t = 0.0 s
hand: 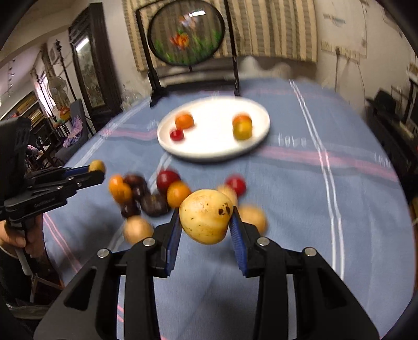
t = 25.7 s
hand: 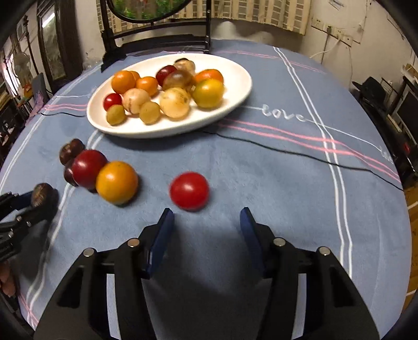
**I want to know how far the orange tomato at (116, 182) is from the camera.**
113 mm

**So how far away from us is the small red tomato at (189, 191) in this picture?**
116 mm

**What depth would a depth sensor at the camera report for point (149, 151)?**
167 mm

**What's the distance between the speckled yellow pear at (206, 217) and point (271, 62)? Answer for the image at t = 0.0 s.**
1208 mm

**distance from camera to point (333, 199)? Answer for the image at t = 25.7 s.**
128 mm

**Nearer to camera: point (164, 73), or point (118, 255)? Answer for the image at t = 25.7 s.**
point (118, 255)

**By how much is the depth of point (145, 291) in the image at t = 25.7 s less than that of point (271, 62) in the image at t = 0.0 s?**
790 mm

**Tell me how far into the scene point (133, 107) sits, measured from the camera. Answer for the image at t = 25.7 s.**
177 mm

